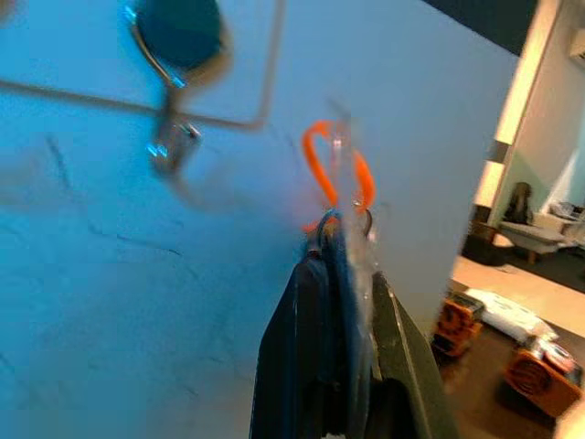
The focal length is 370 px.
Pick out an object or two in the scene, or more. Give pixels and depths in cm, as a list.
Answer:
- blurred hook [175,91]: 9.9 cm

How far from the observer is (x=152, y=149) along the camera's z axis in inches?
3.92

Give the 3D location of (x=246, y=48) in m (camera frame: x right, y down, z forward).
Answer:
(-0.014, -0.049, 0.108)

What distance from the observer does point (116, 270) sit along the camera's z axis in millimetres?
103

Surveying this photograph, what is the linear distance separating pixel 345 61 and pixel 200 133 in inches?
2.37

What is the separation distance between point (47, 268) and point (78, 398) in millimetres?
40

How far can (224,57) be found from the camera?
0.104 meters

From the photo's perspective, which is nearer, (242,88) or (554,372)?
(242,88)

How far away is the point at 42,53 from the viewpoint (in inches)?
3.21

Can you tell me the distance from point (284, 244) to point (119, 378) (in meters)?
0.065

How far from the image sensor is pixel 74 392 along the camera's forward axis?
10.4cm

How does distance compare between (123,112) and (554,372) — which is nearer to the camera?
(123,112)

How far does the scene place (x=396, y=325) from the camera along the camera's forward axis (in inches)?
2.94

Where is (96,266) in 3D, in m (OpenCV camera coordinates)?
(-0.053, 0.014, 0.100)

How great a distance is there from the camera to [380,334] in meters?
0.073

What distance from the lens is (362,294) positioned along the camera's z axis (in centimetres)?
7.8

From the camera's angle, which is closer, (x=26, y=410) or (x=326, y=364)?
(x=326, y=364)

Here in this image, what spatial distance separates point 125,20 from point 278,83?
0.151 ft
